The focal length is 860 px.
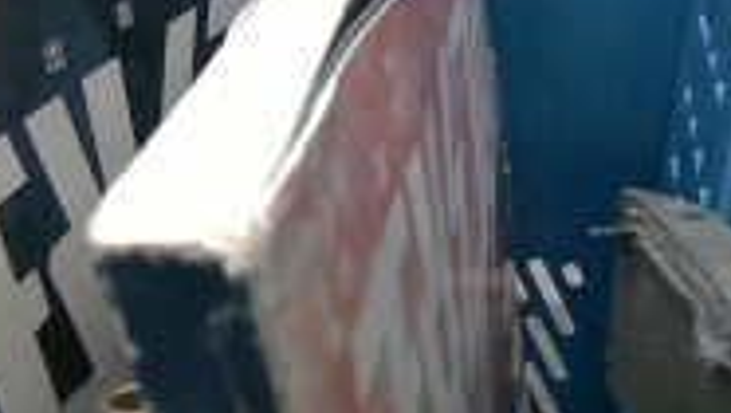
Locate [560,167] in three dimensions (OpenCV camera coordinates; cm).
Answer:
(5.7, -1.1, 24.6)

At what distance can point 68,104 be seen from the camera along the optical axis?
79 millimetres

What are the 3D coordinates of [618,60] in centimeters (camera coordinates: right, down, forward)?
(6.8, -3.9, 22.6)

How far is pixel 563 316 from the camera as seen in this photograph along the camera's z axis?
0.890ft

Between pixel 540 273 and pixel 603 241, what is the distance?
0.074ft

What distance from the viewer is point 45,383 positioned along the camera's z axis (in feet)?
0.218

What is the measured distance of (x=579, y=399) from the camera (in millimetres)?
285

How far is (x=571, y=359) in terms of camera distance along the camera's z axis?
278 mm

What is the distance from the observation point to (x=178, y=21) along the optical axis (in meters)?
0.097

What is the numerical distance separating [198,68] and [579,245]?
176mm

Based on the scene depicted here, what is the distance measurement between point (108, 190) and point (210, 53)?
0.101ft

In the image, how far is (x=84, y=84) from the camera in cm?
8.1

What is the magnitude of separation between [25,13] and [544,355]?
0.238 meters

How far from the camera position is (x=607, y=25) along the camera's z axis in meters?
0.222
